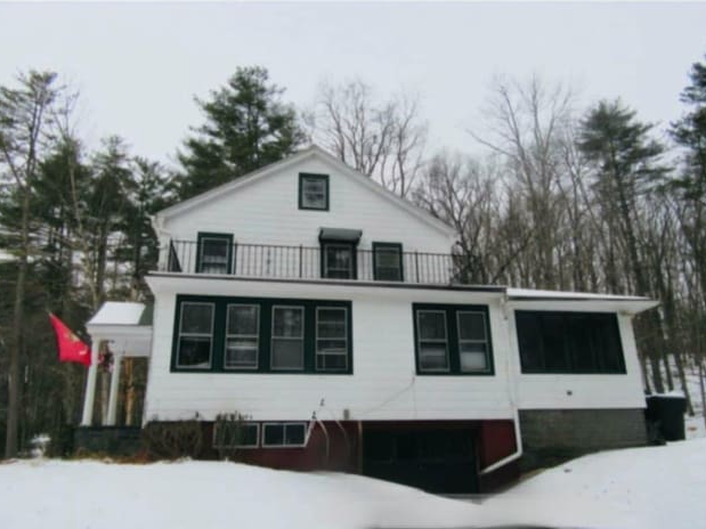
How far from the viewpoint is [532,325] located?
11.7 meters

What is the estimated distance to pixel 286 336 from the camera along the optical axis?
10.6m

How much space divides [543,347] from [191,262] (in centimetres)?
893

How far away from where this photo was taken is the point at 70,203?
68.2 feet

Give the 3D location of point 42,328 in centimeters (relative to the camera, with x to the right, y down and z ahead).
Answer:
(-1333, 277, 2058)

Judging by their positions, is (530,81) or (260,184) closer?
(260,184)

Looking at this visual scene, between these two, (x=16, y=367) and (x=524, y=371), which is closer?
(x=524, y=371)

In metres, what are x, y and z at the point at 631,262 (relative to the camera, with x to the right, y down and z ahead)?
(12.12, -0.08, 20.83)

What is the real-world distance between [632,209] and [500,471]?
16.0 metres

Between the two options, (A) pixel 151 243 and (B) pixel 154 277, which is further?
(A) pixel 151 243

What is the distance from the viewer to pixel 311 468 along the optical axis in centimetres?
985

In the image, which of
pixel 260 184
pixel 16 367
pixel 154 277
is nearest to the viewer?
pixel 154 277

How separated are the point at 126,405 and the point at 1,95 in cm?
1360

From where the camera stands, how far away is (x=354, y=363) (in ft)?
34.7

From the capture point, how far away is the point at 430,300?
11396 mm

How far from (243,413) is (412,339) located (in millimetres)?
4037

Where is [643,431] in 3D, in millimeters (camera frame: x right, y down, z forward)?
(6765, 3886, 11126)

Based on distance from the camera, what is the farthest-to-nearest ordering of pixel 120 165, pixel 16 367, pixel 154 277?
1. pixel 120 165
2. pixel 16 367
3. pixel 154 277

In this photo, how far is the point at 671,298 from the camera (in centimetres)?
1964

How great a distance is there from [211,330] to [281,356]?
159cm

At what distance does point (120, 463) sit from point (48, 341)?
15333 millimetres

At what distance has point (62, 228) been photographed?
847 inches

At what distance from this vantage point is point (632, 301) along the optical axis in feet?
37.7
